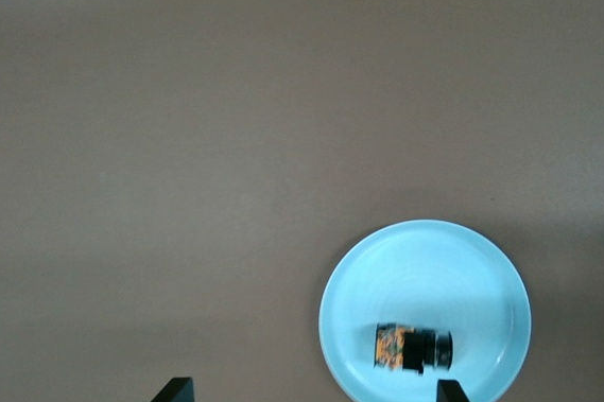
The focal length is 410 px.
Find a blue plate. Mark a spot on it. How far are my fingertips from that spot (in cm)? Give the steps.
Where the fingertips would meet: pixel (315, 401), depth ~ 16.4 cm
Blue plate: pixel (430, 274), depth ~ 37.6 cm
Forward = object depth - fingertip depth = 37.6 - 16.4 = 21.2 cm
Right of the fingertips ~ 9.2 cm
Down from the fingertips ~ -3.7 cm
Straight-line distance = sqrt(forward**2 + right**2 + down**2) = sqrt(21.2**2 + 9.2**2 + (-3.7)**2) = 23.4 cm
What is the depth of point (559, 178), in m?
0.367
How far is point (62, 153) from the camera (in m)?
0.395
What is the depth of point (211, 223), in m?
0.390
